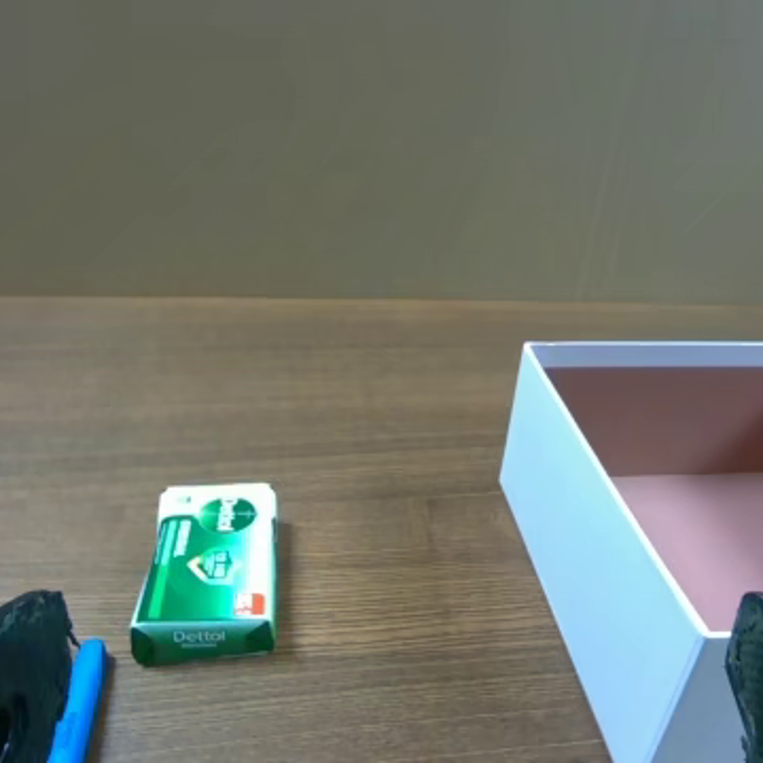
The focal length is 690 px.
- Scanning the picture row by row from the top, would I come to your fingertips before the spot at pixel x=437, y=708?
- Yes.
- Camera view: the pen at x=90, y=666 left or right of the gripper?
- Left.
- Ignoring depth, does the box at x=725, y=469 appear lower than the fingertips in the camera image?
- No.
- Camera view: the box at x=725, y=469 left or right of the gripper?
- Right.
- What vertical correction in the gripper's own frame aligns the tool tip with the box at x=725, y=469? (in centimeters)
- Down by 16.3 cm.
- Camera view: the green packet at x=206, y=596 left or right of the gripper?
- Left.
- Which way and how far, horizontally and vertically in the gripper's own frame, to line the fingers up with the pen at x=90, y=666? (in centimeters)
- Left by 12.4 cm, then down by 14.8 cm.
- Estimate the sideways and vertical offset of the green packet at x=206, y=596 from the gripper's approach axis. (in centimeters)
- Left by 8.1 cm, then down by 13.3 cm.
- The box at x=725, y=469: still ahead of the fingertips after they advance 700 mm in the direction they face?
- No.
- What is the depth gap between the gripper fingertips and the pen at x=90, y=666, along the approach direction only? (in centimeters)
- About 12.3 cm.
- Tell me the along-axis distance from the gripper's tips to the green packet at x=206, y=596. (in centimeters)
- About 14.6 cm.
